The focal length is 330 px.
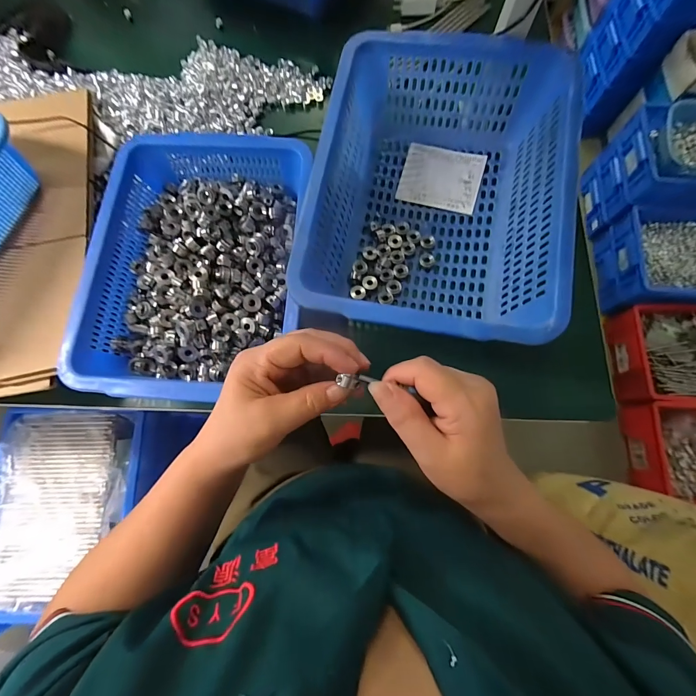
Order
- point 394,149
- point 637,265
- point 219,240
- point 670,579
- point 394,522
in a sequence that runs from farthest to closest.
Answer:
point 637,265 > point 670,579 > point 394,149 > point 219,240 > point 394,522

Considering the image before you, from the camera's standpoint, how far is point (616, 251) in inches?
47.83

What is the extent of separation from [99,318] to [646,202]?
1620 millimetres

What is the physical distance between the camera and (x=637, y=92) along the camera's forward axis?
131.6 centimetres

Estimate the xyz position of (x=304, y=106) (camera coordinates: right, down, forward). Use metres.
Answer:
(-0.068, -0.383, 0.529)

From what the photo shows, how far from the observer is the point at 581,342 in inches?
16.99

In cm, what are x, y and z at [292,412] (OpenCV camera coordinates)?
(-3.8, 4.4, 22.9)

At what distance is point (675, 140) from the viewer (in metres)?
1.125

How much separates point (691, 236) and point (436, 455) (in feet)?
5.177

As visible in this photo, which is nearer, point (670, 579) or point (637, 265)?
point (670, 579)

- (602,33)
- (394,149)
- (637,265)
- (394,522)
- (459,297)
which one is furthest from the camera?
(602,33)

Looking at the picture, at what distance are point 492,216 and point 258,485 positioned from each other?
0.515 m

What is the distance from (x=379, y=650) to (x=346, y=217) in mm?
418

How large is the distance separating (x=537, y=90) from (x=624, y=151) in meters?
1.180

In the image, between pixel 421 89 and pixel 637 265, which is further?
pixel 637 265

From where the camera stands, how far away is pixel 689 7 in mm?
1101

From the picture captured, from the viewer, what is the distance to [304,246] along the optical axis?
1.132 ft

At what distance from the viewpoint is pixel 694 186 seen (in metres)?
1.139

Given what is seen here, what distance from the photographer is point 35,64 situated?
523mm

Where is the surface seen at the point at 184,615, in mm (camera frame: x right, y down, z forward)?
(-91, 149, 186)

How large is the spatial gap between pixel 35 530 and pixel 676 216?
2.067 metres

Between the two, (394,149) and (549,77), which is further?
(394,149)

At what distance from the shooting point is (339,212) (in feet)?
1.349
